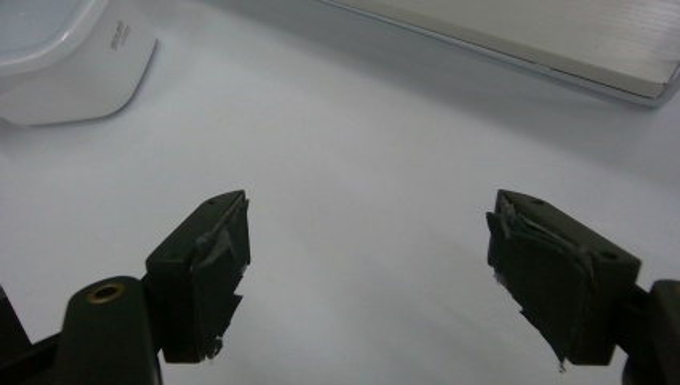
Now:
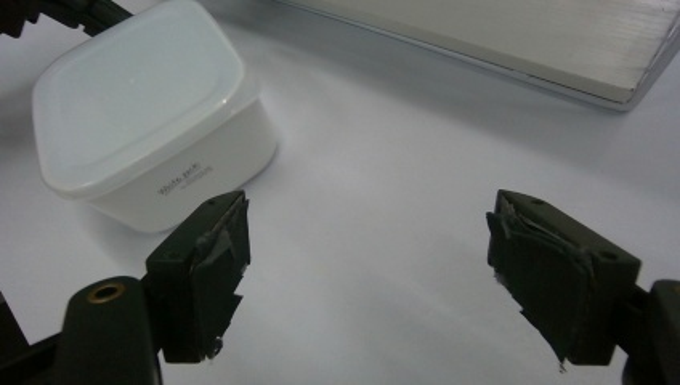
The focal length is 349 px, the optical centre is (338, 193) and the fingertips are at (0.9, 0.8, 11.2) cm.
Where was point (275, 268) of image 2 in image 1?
[272, 265]
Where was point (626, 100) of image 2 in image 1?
[657, 95]
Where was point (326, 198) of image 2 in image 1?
[323, 191]
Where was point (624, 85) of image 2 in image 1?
[656, 80]
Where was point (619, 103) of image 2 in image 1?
[649, 98]
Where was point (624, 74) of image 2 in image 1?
[656, 67]
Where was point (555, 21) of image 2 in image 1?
[580, 12]
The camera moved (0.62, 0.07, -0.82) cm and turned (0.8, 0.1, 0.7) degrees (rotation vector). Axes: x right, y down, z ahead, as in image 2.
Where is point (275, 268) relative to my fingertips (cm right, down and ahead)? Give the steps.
Same point in image 1: (272, 265)
Lens distortion: small
Corrected for the turn = (272, 265) rotated by (-0.8, -0.1, -0.7) degrees = (272, 271)
Shift in x = 272 - 275 = -3 px, too small to triangulate
Depth by eye ~ 18.8 cm
Right of the camera = (x - centre x) * depth / focal length = (275 - 338) * 18.8 / 349 = -3.4 cm
Down from the camera = (y - centre y) * depth / focal length = (268 - 193) * 18.8 / 349 = 4.0 cm
Offset = (right, down, depth) - fingertips = (-3.4, 4.0, 18.8) - (0.9, 0.8, 11.2) = (-4.3, 3.2, 7.6) cm
Is that point where the fingertips would close? no
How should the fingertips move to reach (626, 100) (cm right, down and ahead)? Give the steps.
Same point in image 1: (657, 95)
Lens distortion: small
Corrected for the turn = (657, 95) rotated by (-0.8, -0.1, -0.7) degrees = (653, 97)
Shift in x = 653 - 626 = 27 px
Pixels from centre = 653 - 338 = 315 px
Depth = (focal length * move right - pixels from centre * move ahead) / shift = (349 * 0.62 - 315 * (-0.82)) / 27 = (216.38 - (-258.3)) / 27 = 474.68 / 27 = 17.6 cm
Right of the camera ~ 14.7 cm
Down from the camera ~ -4.7 cm
Offset = (right, down, depth) - fingertips = (14.7, -4.7, 17.6) - (0.9, 0.8, 11.2) = (13.8, -5.5, 6.4) cm
Is that point where the fingertips would close? no
